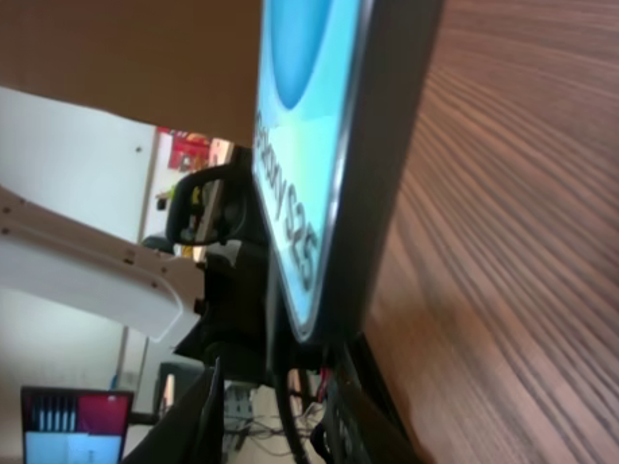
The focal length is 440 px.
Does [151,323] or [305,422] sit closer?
[151,323]

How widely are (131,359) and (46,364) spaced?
0.479m

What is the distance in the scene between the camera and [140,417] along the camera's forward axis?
145.3cm

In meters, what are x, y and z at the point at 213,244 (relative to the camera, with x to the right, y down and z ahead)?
(-0.421, 0.055, 1.886)

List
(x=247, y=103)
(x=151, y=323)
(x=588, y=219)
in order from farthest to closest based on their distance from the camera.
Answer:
(x=247, y=103), (x=151, y=323), (x=588, y=219)

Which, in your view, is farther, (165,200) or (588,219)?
(165,200)

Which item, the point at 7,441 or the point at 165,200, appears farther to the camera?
the point at 7,441

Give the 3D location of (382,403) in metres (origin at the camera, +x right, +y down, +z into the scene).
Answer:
(0.058, 0.139, 0.359)

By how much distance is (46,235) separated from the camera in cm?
29.3

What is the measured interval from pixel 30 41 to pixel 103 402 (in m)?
1.022

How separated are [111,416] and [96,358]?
1.368m

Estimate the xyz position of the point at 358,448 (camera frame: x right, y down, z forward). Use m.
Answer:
(0.007, 0.033, 0.068)

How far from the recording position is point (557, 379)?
233 millimetres

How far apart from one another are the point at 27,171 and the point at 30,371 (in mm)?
1212

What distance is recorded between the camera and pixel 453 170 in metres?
0.333

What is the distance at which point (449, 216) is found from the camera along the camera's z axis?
0.328 meters

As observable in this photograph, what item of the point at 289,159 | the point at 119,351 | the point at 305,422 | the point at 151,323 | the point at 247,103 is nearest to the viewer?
the point at 289,159

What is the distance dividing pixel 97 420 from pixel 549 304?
1.395 m

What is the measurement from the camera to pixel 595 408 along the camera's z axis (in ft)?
0.700

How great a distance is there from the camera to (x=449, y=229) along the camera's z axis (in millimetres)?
326

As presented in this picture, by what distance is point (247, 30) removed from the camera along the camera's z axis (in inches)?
28.09

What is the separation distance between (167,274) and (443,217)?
218mm

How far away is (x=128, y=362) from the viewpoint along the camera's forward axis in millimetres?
2514
